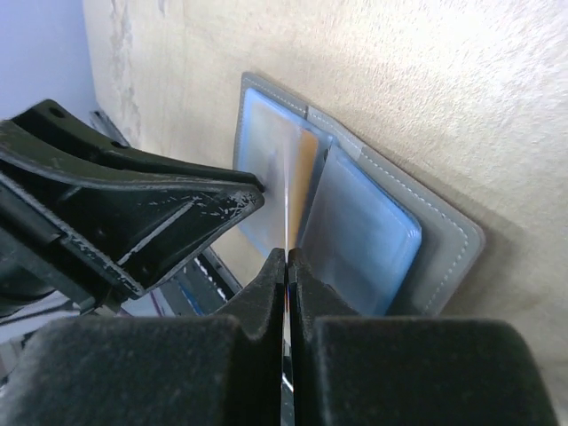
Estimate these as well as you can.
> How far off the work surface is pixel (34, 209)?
Its height is 11.8 cm.
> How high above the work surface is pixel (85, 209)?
Its height is 9.8 cm.
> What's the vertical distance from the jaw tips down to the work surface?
The drop is 3.5 cm.
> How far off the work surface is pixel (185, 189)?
It's 5.6 cm up.
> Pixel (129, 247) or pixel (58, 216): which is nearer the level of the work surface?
Pixel (129, 247) is lower.
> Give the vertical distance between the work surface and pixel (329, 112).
Its height is 0.0 cm.
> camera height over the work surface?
It's 11.5 cm up.
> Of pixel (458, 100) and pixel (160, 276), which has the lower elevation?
It's pixel (458, 100).
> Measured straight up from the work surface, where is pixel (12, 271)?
It's 13.3 cm up.
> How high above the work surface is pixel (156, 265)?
Its height is 7.2 cm.
